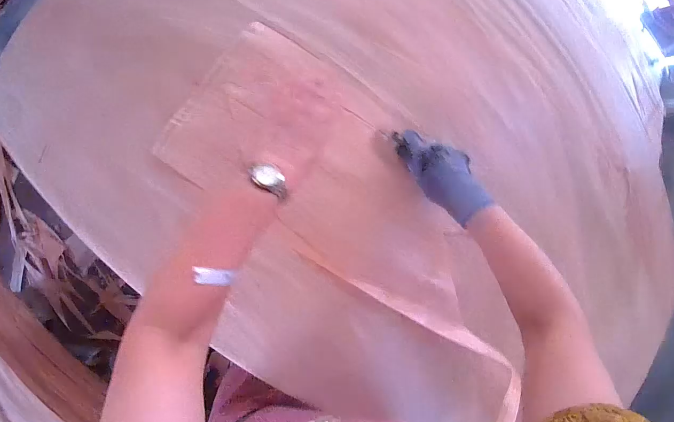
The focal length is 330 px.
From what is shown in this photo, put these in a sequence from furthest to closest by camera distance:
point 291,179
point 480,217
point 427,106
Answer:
1. point 427,106
2. point 291,179
3. point 480,217

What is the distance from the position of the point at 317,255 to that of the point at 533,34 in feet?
2.37

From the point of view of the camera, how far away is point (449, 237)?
0.54m

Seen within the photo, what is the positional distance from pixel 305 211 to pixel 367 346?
0.818 ft

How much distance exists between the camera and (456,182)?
443 millimetres

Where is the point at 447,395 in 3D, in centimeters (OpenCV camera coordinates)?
(21.6, 36.1, 54.6)

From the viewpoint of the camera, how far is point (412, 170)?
0.49 m

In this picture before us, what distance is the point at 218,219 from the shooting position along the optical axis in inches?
17.38

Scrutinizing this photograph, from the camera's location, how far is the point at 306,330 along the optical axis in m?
0.49

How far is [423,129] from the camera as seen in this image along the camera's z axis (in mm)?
527

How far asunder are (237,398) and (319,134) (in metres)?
0.51

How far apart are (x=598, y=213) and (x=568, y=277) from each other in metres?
0.20

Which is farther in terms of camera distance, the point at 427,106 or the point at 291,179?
the point at 427,106

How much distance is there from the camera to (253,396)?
1.818ft

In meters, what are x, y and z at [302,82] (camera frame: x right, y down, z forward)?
(-0.053, -0.195, 0.472)

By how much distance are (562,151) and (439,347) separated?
0.51 m

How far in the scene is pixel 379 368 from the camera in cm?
52.7

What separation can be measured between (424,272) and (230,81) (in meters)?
0.43

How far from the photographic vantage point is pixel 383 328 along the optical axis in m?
0.52

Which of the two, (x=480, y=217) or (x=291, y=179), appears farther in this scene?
(x=291, y=179)

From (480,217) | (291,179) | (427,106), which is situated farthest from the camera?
(427,106)

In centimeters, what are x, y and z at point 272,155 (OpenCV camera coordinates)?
(-9.2, -7.9, 45.5)
